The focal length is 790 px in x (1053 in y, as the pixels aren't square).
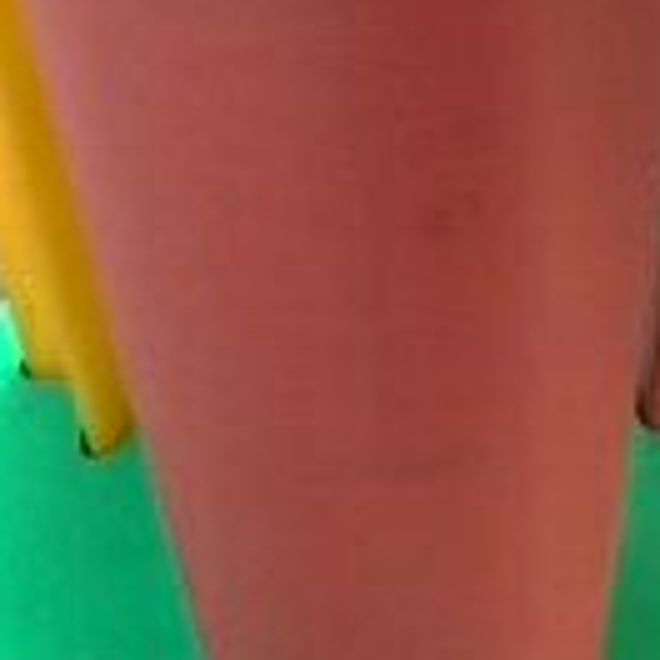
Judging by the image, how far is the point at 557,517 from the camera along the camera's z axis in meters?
0.07

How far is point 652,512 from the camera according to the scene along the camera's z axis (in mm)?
143

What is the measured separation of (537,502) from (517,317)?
0.02 m

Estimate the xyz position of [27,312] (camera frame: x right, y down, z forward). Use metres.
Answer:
(-0.064, -0.003, 0.174)

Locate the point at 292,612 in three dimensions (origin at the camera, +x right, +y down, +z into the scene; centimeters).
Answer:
(-0.4, 2.1, 7.8)

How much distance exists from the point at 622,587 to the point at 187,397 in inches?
3.73

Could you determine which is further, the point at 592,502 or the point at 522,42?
the point at 592,502

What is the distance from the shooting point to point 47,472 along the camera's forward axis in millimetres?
167

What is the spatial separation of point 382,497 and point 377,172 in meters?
0.02

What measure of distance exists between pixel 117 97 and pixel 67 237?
0.339 feet

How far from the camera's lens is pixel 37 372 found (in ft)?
0.61

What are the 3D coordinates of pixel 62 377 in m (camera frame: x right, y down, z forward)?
(-0.060, 0.008, 0.185)

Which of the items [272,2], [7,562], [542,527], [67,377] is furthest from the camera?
[67,377]

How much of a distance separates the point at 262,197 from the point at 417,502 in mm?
25

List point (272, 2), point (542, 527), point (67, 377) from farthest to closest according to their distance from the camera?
point (67, 377), point (542, 527), point (272, 2)

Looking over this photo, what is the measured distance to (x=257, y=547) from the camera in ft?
0.25

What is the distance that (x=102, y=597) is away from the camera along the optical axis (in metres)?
0.15

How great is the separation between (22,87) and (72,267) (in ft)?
0.09

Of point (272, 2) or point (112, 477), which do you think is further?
point (112, 477)

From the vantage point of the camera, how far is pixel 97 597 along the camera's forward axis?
0.478 ft

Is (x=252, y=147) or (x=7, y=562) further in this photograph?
(x=7, y=562)

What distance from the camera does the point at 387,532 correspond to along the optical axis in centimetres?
7.0

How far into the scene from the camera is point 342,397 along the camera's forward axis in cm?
6.4
